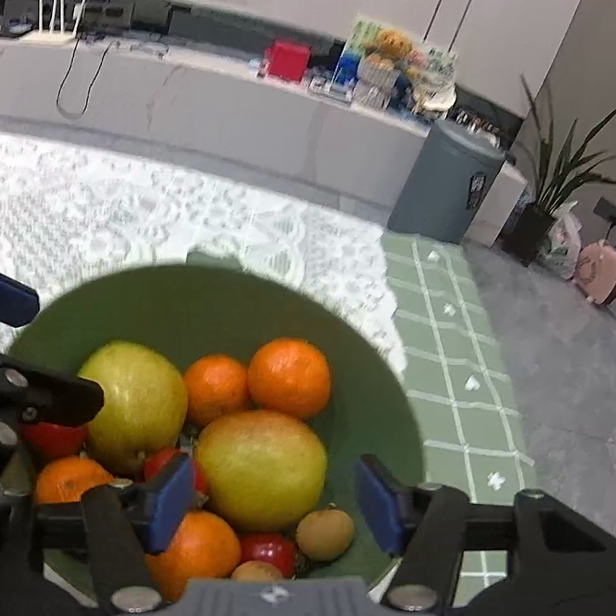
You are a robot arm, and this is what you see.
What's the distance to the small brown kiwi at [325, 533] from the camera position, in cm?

It's about 21 centimeters away.

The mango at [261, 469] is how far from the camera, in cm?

Maybe 21 centimeters.

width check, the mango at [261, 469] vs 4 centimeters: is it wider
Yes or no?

yes

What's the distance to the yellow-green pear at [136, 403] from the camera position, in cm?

It's roughly 21 centimeters from the lens.

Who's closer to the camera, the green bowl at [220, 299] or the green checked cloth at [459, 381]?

It's the green bowl.

